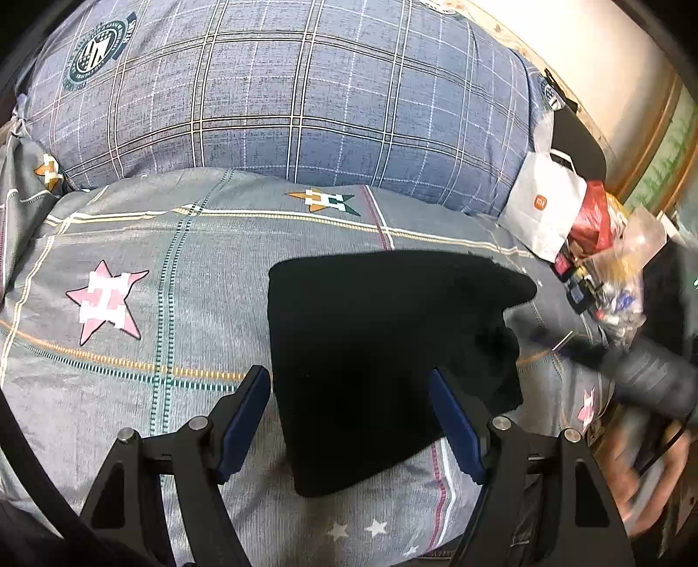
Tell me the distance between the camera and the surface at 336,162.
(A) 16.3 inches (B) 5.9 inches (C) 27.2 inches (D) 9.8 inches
(A)
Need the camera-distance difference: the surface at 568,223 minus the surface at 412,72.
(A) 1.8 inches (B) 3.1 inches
(B)
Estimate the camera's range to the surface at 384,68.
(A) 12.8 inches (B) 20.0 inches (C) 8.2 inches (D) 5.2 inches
(A)
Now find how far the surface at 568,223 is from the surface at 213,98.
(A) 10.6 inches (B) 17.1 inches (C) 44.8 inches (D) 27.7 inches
(D)
